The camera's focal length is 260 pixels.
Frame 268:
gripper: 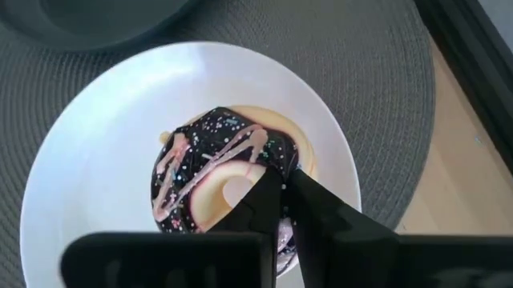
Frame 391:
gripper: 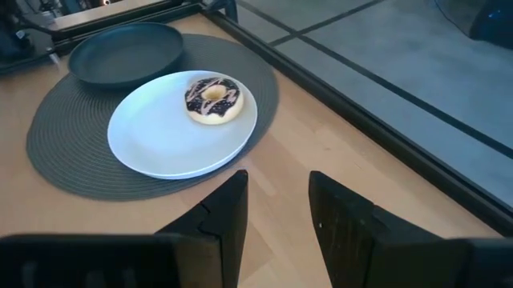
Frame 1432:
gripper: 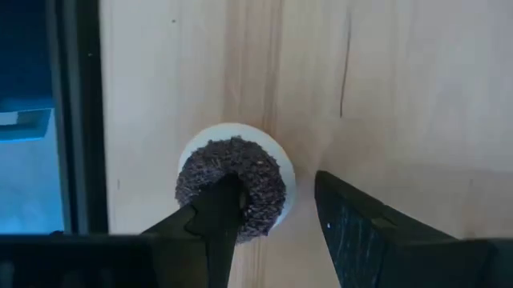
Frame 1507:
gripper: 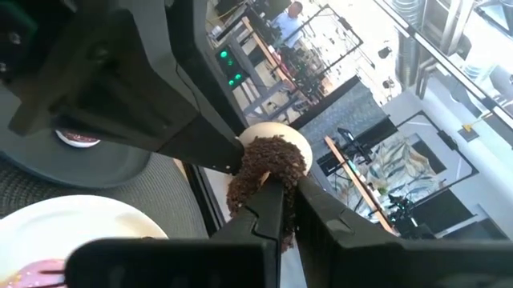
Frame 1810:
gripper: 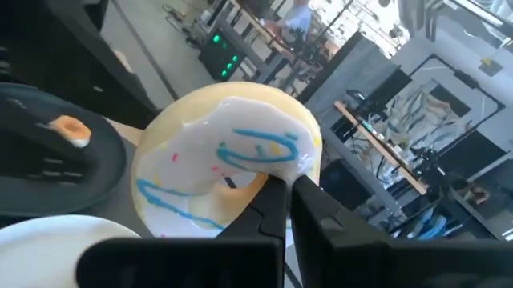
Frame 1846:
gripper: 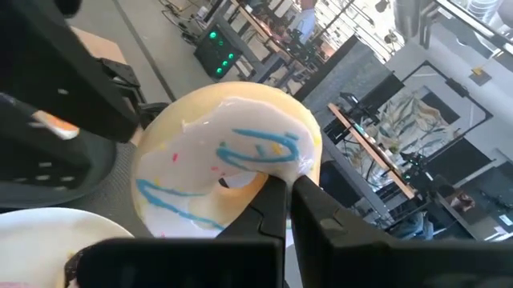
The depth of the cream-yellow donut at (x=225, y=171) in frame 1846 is 102 millimeters.
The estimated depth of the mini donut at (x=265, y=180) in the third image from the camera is 100 millimeters.
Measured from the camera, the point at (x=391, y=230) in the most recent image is 2988 millimeters away.
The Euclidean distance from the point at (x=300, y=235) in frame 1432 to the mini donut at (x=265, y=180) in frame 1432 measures 36 millimeters.
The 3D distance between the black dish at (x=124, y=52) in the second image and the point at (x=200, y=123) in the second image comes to 252 millimeters.
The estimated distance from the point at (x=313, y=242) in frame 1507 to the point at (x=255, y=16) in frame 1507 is 4647 millimeters.
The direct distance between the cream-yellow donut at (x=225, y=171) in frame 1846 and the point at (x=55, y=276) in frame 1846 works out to 246 millimeters.
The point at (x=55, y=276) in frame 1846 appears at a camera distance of 237 millimeters.
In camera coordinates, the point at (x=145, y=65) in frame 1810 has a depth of 2567 millimeters.
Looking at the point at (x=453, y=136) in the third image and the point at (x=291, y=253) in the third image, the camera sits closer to the point at (x=453, y=136) in the third image.
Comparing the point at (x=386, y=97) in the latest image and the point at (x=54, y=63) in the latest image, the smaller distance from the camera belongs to the point at (x=54, y=63) in the latest image.
